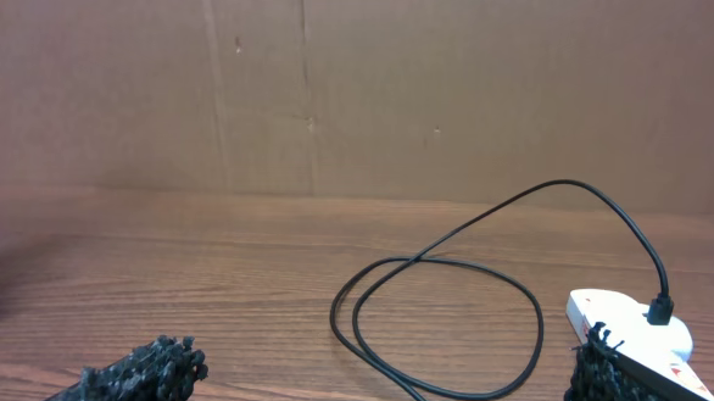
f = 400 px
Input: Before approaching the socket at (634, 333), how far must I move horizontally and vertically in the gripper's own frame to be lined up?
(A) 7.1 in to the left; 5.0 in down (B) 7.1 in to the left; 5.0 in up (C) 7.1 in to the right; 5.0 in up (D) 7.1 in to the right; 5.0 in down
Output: (D) 7.1 in to the right; 5.0 in down
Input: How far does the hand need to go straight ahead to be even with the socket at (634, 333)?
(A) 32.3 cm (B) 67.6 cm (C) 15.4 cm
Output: (C) 15.4 cm
